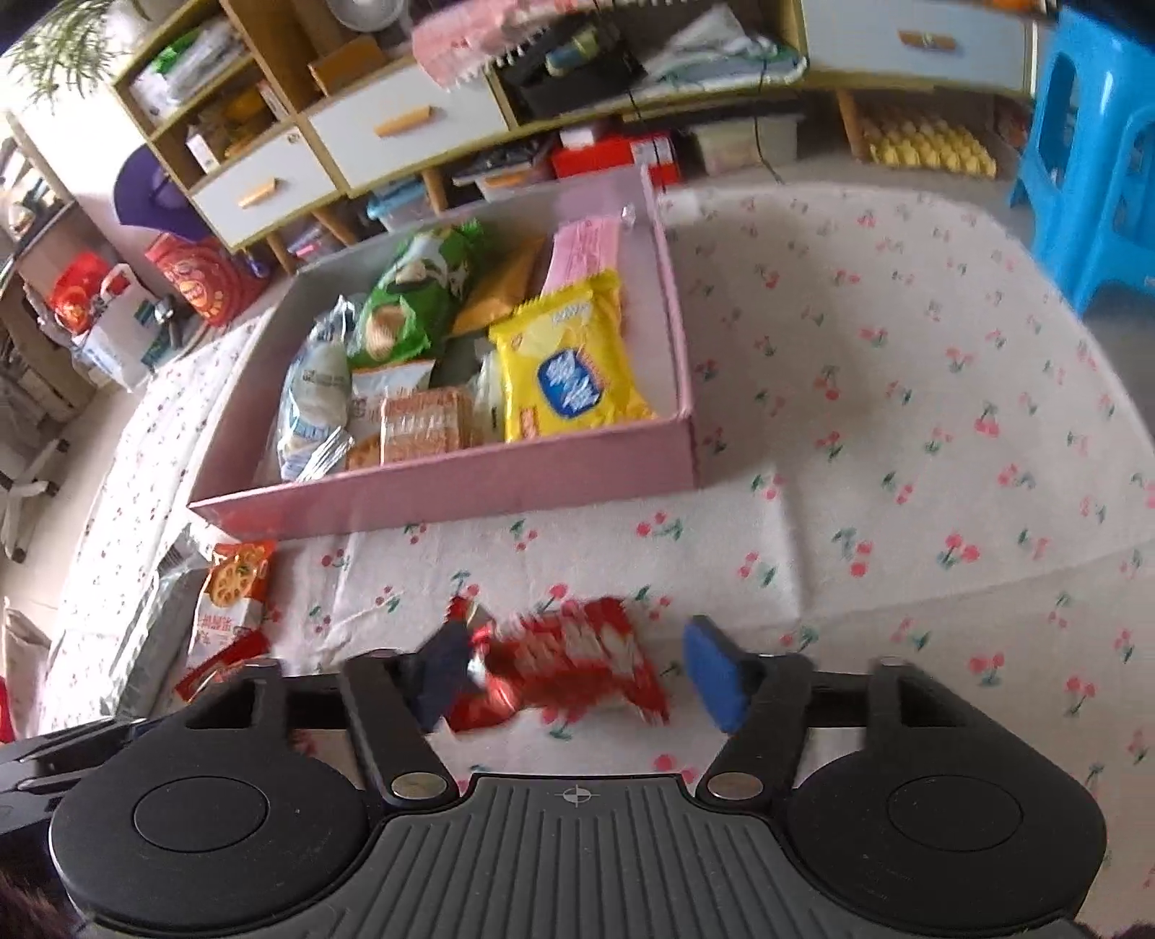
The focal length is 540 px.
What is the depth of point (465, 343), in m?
0.264
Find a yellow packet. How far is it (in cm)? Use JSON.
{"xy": [567, 376], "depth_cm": 20.8}
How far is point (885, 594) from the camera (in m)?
0.164
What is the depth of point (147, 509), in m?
0.330
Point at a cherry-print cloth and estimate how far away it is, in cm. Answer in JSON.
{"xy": [928, 461], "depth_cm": 18.2}
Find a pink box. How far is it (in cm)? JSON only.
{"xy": [643, 458], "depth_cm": 18.9}
